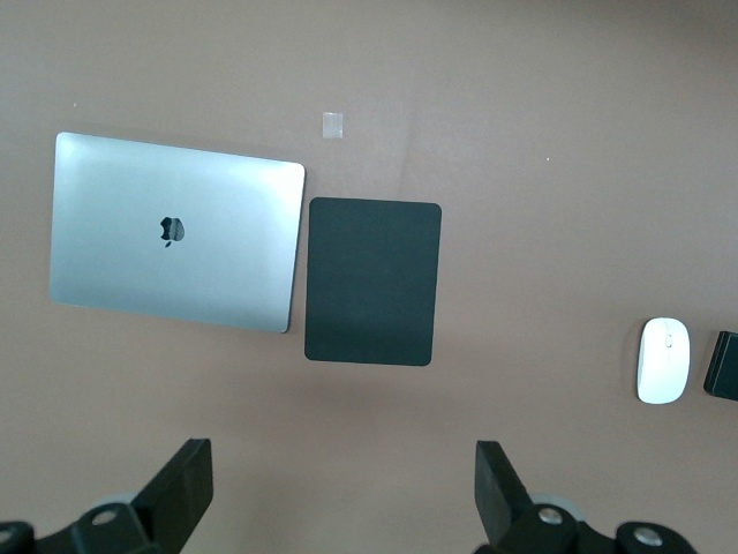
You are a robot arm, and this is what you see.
Question: Could you work out the distance between point <171, 350> and point <291, 97>?
a) 735 millimeters b) 355 millimeters c) 510 millimeters d) 246 millimeters
Answer: b

Question: Could you work out the distance between point <356, 247> and point <328, 382>?
a) 251 millimeters b) 179 millimeters c) 353 millimeters
Answer: b

Question: Could you work out the distance between point <313, 423> and point <579, 329>?
a) 366 millimeters b) 594 millimeters
Answer: a

Question: How far back from the lens is point <171, 350>?
a) 579 millimeters b) 1184 millimeters c) 2421 millimeters
Answer: a

Question: What's the range from the camera to point <328, 382>?
a) 194 millimeters b) 112 millimeters c) 336 millimeters d) 582 millimeters
Answer: d

